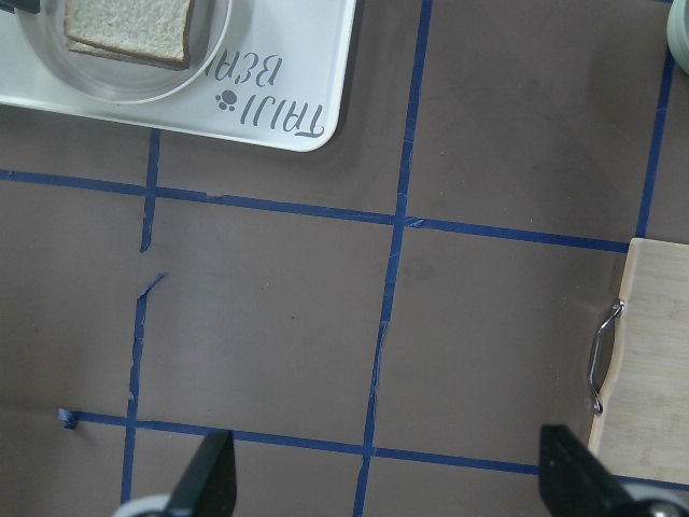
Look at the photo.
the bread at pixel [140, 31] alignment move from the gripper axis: Left by 19 centimetres, then up by 23 centimetres
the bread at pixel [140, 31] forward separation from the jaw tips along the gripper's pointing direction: 30 centimetres
